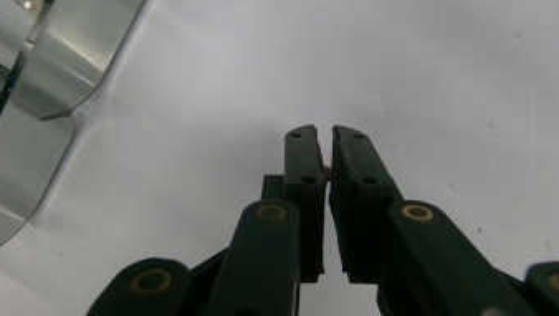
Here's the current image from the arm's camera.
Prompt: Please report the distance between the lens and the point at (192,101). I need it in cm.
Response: 13.2 centimetres.

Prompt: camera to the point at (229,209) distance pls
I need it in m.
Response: 0.142 metres.

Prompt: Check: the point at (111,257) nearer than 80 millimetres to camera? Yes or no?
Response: No.

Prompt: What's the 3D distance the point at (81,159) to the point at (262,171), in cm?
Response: 6.9 centimetres.

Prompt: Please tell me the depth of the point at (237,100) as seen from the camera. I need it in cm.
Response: 13.1 centimetres.

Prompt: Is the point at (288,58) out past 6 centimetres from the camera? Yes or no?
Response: Yes.

